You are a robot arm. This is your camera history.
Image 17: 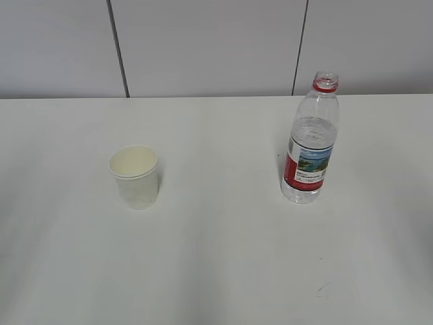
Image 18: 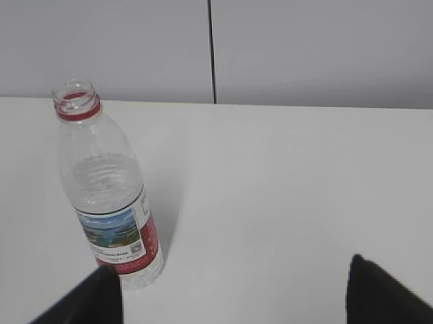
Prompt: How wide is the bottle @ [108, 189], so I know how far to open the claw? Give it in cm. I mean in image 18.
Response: I'd estimate 6.1 centimeters.

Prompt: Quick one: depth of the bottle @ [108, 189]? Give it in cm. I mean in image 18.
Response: Estimated at 35.1 centimeters.

